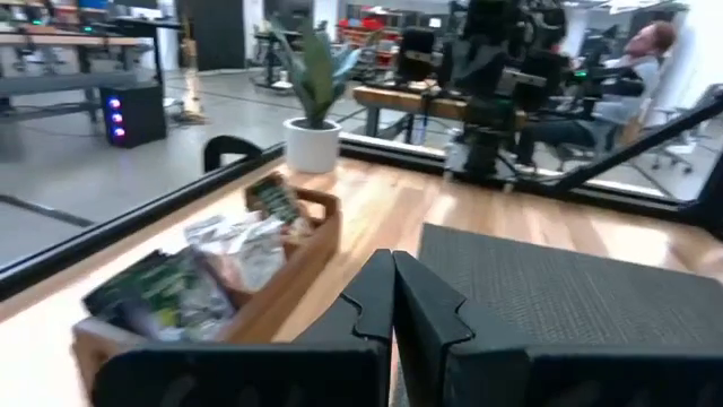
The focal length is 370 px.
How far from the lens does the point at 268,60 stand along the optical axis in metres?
5.197

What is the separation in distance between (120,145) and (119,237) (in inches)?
128.53

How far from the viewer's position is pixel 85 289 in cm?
31.4

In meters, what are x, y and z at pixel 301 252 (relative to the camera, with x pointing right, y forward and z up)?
(-0.057, 0.329, -0.041)

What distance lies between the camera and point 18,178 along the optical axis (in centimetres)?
232.8

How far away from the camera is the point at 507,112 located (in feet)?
2.039

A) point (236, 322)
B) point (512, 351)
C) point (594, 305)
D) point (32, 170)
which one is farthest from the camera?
point (32, 170)

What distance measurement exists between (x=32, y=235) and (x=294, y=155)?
1893mm

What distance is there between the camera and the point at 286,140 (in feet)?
2.110

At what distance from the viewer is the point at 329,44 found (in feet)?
1.781

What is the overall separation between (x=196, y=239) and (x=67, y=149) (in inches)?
133.90

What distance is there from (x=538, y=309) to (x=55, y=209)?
98.71 inches

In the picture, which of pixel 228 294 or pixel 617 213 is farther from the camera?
pixel 617 213

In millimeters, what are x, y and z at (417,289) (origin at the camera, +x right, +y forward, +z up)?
(11, 78, -18)

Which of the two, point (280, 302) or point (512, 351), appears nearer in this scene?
point (512, 351)

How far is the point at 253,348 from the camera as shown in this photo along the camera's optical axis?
34mm

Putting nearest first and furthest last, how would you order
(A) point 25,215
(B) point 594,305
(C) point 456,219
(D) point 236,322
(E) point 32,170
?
(D) point 236,322, (B) point 594,305, (C) point 456,219, (A) point 25,215, (E) point 32,170

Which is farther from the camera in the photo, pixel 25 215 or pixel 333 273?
pixel 25 215

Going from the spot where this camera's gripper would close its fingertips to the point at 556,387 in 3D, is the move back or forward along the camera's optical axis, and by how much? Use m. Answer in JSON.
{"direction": "back", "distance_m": 0.075}

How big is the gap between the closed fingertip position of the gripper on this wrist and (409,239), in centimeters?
35.0

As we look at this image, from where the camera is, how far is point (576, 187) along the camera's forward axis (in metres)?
0.620

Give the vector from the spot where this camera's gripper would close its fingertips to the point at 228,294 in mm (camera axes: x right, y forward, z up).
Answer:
(-112, 164, -47)

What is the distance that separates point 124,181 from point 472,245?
264.1 centimetres

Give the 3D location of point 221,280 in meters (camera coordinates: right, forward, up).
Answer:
(-0.107, 0.275, -0.056)

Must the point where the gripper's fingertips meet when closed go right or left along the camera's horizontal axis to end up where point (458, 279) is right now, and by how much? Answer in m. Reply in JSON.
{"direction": "right", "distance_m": 0.088}

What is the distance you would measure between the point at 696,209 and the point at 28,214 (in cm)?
270.7

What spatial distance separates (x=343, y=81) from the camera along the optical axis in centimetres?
59.8
